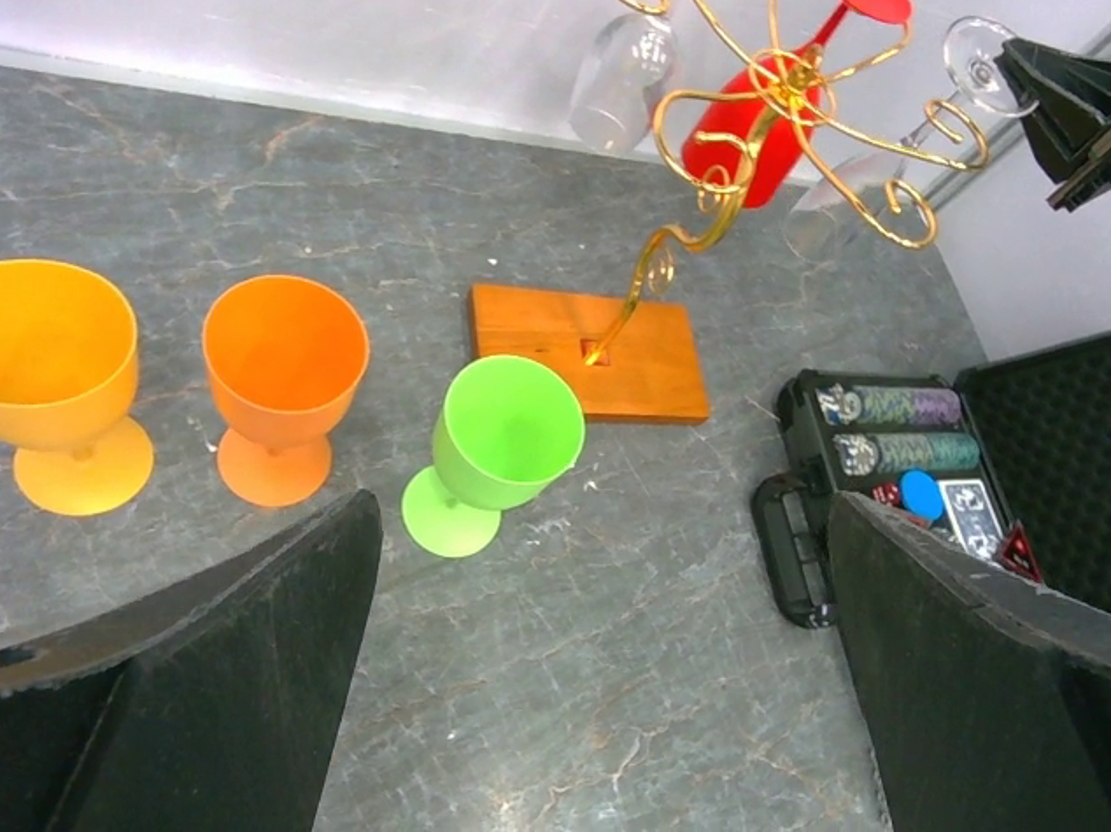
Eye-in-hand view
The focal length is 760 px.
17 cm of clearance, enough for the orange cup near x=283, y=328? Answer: yes
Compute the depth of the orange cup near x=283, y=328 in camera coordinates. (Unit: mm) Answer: 443 mm
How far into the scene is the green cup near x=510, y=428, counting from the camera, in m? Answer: 0.491 m
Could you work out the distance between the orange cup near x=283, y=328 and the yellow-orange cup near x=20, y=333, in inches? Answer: 5.0 in
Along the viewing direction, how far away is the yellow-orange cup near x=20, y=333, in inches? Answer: 15.5 in
